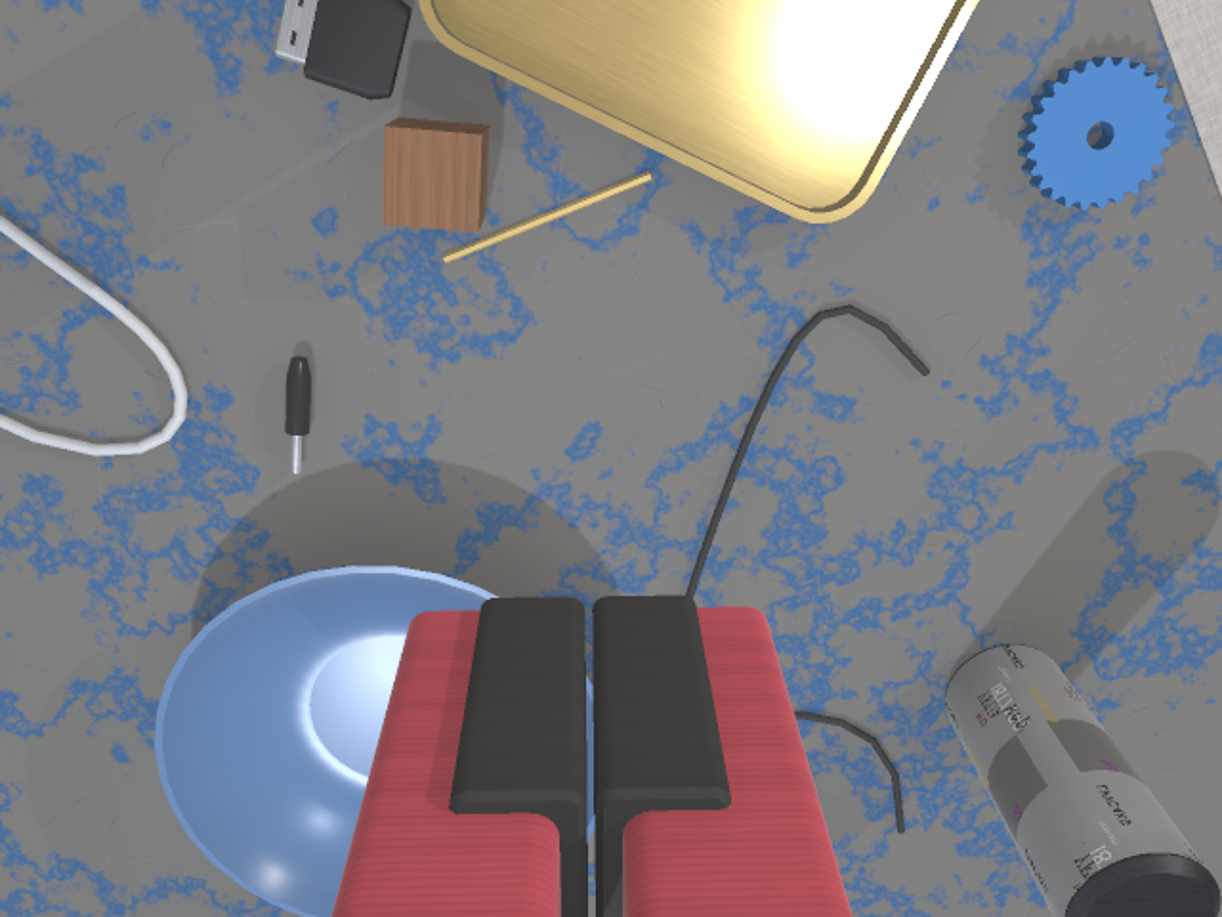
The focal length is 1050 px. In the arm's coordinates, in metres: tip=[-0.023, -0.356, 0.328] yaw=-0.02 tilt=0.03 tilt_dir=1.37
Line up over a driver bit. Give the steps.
Driver bit: at (547, 216)
Going straight down, the gripper lands at: (579, 185)
Offset right in the picture ≈ -0.012 m
Offset up in the picture ≈ -0.010 m
Picture right, in the arm's axes = (cos(yaw), sin(yaw)) = (cos(-0.02), sin(-0.02)) = (1.000, -0.020)
Picture up, in the arm's axes = (-sin(yaw), cos(yaw)) = (0.020, 1.000)
Move = offset right * picture right + offset up * picture up = -0.012 * (1.000, -0.020) + (-0.010) * (0.020, 1.000) = (-0.012, -0.010) m
New position = tip + move = (-0.023, -0.356) + (-0.012, -0.010) = (-0.035, -0.366) m
Length of the move = sqrt((-0.012)^2 + (-0.010)^2) = 0.016 m
Lined up before moving (within 0.02 m)? 0.016 < 0.02, so yes
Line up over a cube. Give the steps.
Cube: at (436, 174)
Going straight down, the gripper lands at: (579, 185)
Offset right in the picture ≈ -0.047 m
Offset up in the picture ≈ 0.009 m
Picture right, in the arm's axes = (cos(yaw), sin(yaw)) = (cos(-0.02), sin(-0.02)) = (1.000, -0.020)
Picture up, in the arm's axes = (-sin(yaw), cos(yaw)) = (0.020, 1.000)
Move = offset right * picture right + offset up * picture up = -0.047 * (1.000, -0.020) + 0.009 * (0.020, 1.000) = (-0.047, 0.010) m
New position = tip + move = (-0.023, -0.356) + (-0.047, 0.010) = (-0.070, -0.346) m
Length of the move = sqrt((-0.047)^2 + 0.010^2) = 0.048 m
Lined up before moving (within 0.02 m)? 0.048 >= 0.02, so no
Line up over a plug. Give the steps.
Plug: at (346, 42)
Going straight down, the gripper lands at: (579, 185)
Offset right in the picture ≈ -0.077 m
Offset up in the picture ≈ 0.049 m
Picture right, in the arm's axes = (cos(yaw), sin(yaw)) = (cos(-0.02), sin(-0.02)) = (1.000, -0.020)
Picture up, in the arm's axes = (-sin(yaw), cos(yaw)) = (0.020, 1.000)
Move = offset right * picture right + offset up * picture up = -0.077 * (1.000, -0.020) + 0.049 * (0.020, 1.000) = (-0.076, 0.051) m
New position = tip + move = (-0.023, -0.356) + (-0.076, 0.051) = (-0.099, -0.305) m
Length of the move = sqrt((-0.076)^2 + 0.051^2) = 0.092 m
Lined up before moving (within 0.02 m)? 0.092 >= 0.02, so no
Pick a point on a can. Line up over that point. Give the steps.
Can: at (1072, 793)
Going straight down, the gripper lands at: (579, 185)
Offset right in the picture ≈ 0.174 m
Offset up in the picture ≈ -0.203 m
Picture right, in the arm's axes = (cos(yaw), sin(yaw)) = (cos(-0.02), sin(-0.02)) = (1.000, -0.020)
Picture up, in the arm's axes = (-sin(yaw), cos(yaw)) = (0.020, 1.000)
Move = offset right * picture right + offset up * picture up = 0.174 * (1.000, -0.020) + (-0.203) * (0.020, 1.000) = (0.170, -0.206) m
New position = tip + move = (-0.023, -0.356) + (0.170, -0.206) = (0.147, -0.562) m
Length of the move = sqrt(0.170^2 + (-0.206)^2) = 0.267 m
Lined up before moving (within 0.02 m)? 0.267 >= 0.02, so no
